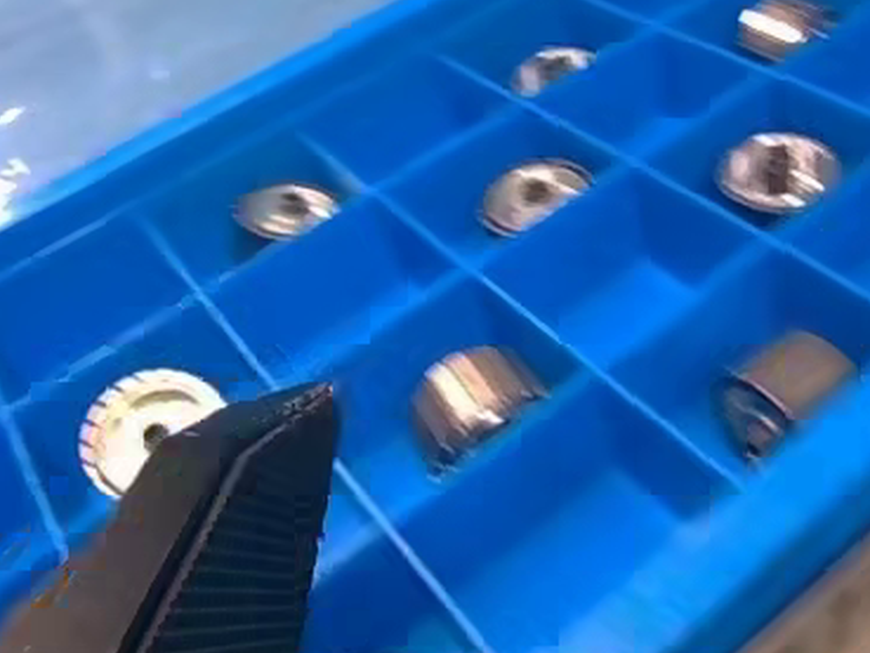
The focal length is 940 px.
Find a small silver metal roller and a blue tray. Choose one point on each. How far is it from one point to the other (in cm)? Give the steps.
Small silver metal roller: at (791, 376), depth ≈ 23.2 cm
Blue tray: at (597, 559), depth ≈ 23.2 cm
Gap across the image ≈ 6.6 cm
Depth gap = 23.2 − 23.2 = 0.0 cm
Straight-line distance = √(gap across the image² + depth gap²) = √(6.6² + 0.0²) = 6.6 cm
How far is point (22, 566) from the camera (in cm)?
22.2
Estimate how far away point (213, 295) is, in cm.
26.5
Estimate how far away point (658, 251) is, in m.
0.292
